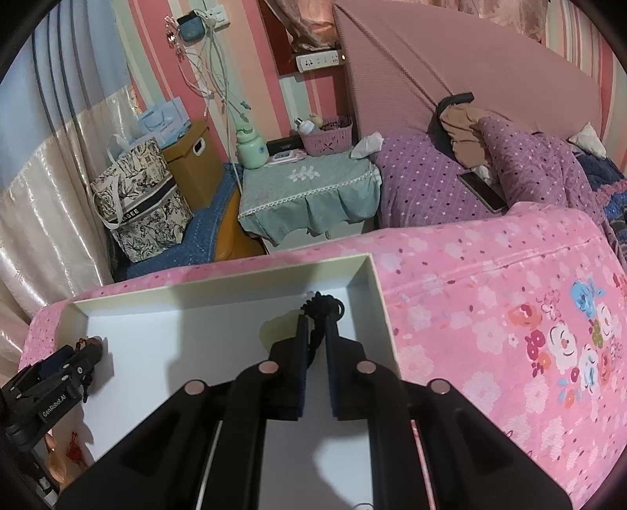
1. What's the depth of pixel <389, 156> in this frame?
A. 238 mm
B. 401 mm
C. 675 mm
C.
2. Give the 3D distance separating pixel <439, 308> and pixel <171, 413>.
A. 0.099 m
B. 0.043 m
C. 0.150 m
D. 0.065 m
C.
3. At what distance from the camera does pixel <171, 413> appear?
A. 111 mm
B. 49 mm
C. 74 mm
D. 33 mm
B.
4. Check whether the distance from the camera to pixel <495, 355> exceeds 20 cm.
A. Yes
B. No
B.
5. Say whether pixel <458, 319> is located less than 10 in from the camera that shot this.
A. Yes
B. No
A.
